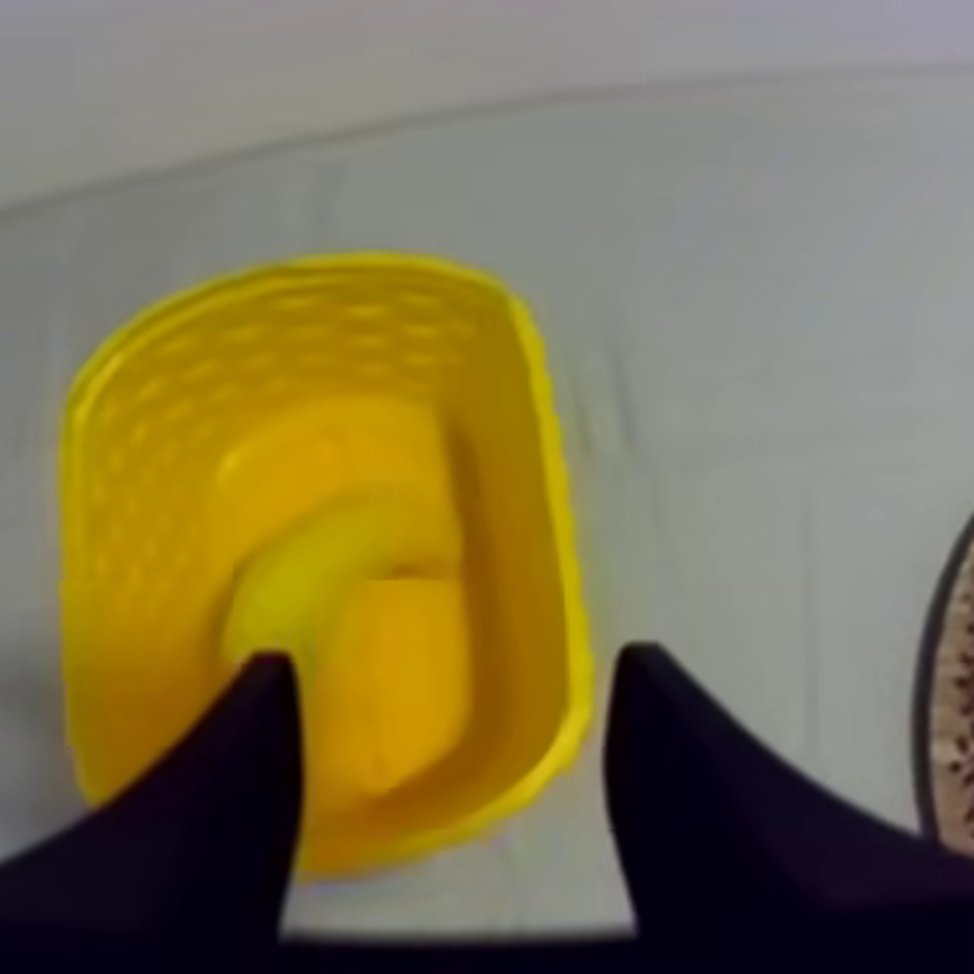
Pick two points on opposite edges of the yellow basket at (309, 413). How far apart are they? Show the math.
Real size ≈ 23.6 cm
Edge pixels: (289, 262), (345, 871)
Size in the image = √((345 - 289)² + (871 - 262)²) = 612 px
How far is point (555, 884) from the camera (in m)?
0.415
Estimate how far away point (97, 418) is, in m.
0.387
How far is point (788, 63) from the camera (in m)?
0.516
